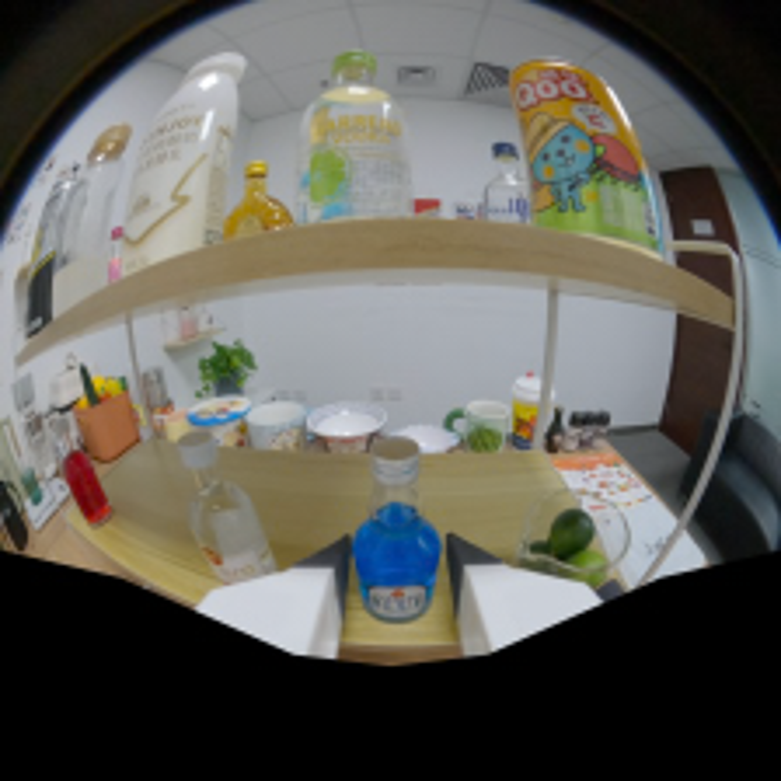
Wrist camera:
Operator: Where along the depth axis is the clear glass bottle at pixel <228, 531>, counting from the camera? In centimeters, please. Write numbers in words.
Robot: Twelve centimetres
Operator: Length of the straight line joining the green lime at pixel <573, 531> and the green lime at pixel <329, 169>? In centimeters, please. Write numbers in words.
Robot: Eighteen centimetres
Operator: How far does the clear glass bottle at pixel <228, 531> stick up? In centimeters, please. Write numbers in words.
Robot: Ten centimetres
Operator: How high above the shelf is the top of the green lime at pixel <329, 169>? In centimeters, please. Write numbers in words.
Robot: Twenty centimetres
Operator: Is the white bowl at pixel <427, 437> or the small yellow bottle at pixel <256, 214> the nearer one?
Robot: The small yellow bottle
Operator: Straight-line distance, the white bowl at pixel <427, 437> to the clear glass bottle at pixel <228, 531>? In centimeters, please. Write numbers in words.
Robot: Forty-eight centimetres
